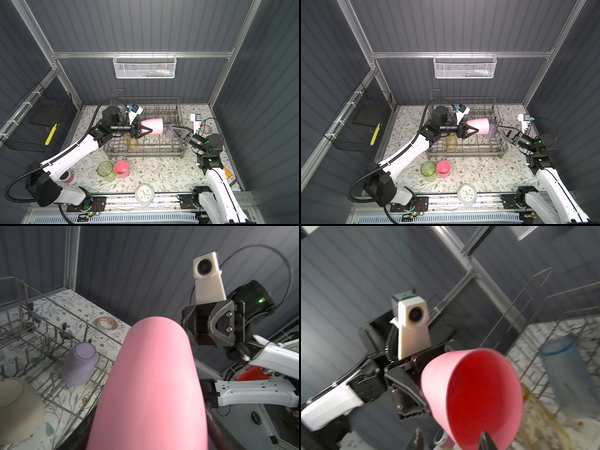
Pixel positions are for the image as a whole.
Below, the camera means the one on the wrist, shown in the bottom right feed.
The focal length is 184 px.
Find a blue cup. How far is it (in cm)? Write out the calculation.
Pixel: (566, 373)
Edge pixels: (552, 388), (587, 370)
Apparent span = √((587 - 552)² + (388 - 370)²) = 39 px
Real span ≈ 7.4 cm
Distance = focal length · real span / apparent span = 184 · 7.4 / 39 = 34.9 cm
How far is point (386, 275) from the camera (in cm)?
80.9
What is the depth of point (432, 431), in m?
0.854
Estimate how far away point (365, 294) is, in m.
0.784
